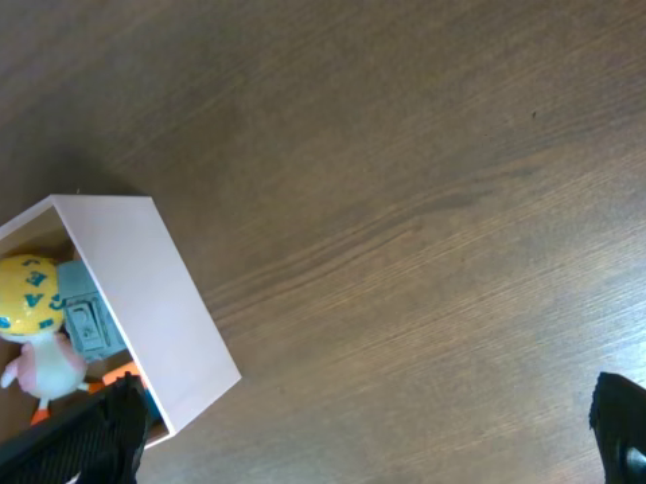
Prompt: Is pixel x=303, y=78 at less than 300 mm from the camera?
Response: no

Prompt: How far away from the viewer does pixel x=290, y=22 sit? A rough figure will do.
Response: 37 cm

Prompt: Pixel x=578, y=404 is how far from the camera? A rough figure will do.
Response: 33 cm

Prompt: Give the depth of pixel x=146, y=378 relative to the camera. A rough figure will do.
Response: 31 cm

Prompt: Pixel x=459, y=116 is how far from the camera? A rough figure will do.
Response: 34 cm

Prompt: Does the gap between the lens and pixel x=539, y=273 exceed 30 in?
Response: no

